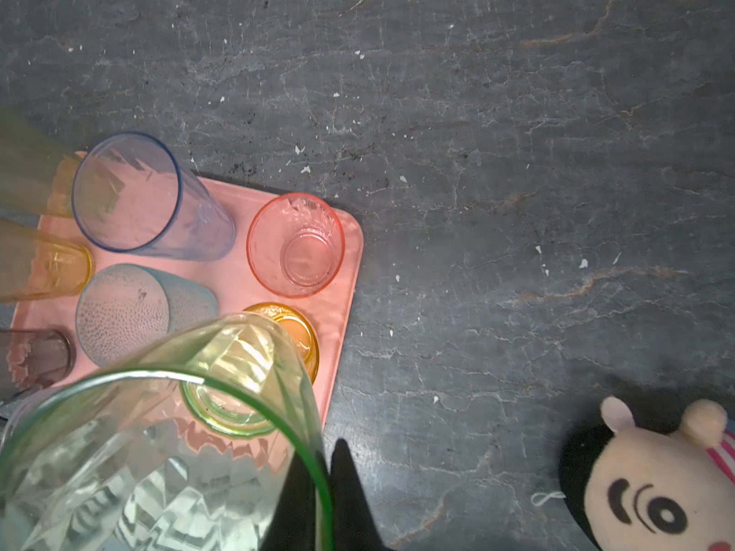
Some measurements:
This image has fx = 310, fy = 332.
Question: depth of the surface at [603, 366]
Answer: About 35.7 cm.

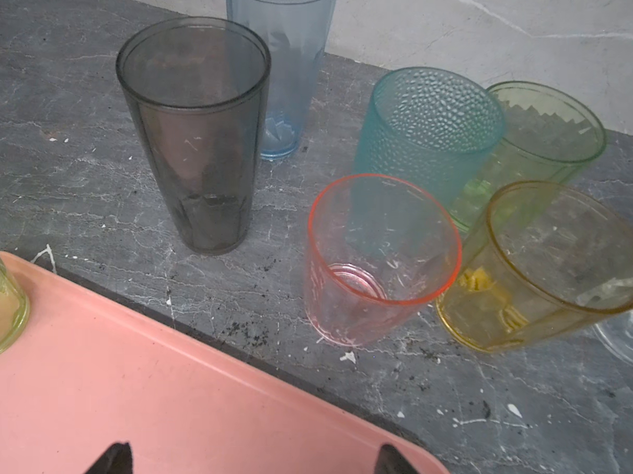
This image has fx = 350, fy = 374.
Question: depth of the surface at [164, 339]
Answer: About 22.8 cm.

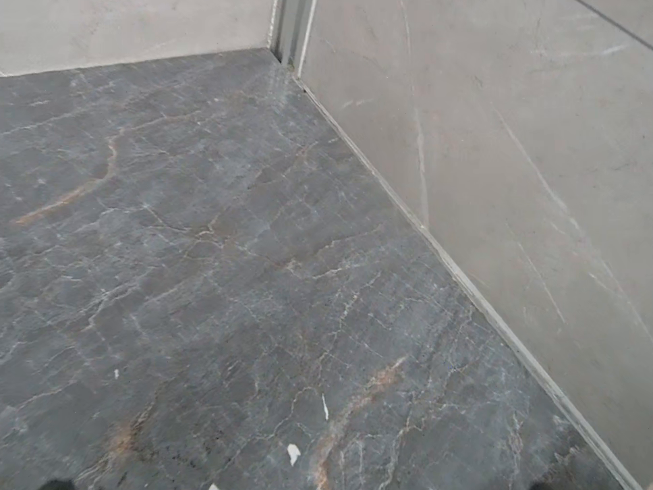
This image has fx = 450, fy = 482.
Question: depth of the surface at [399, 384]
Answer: About 30.8 cm.

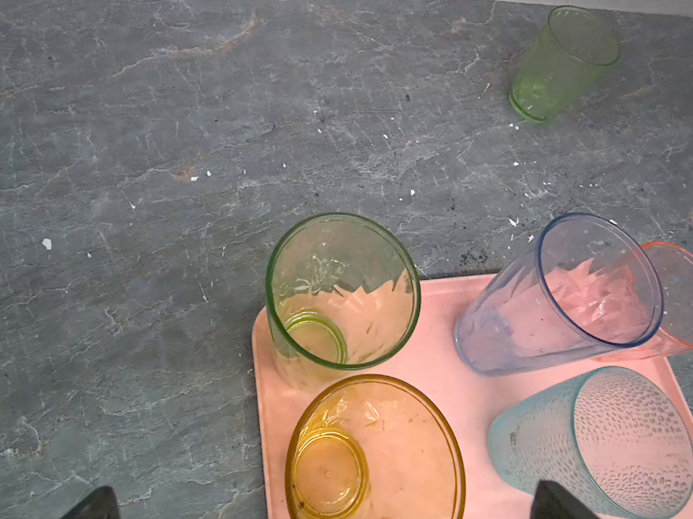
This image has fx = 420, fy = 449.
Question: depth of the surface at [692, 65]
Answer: About 65.1 cm.

